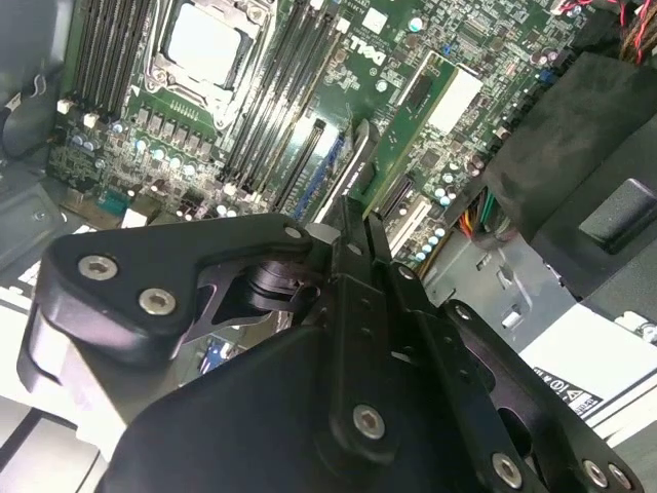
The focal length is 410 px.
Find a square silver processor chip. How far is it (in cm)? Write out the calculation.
Pixel: (203, 45)
Edge pixels: (171, 33), (234, 58)
Span in the image = √((234 - 171)² + (58 - 33)²) = 68 px
True span ≈ 4.5 cm
Distance = focal length × true span / span in the image = 410 × 4.5 / 68 = 27.1 cm
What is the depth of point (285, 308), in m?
0.115
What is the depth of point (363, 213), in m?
0.161
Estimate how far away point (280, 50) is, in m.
0.280
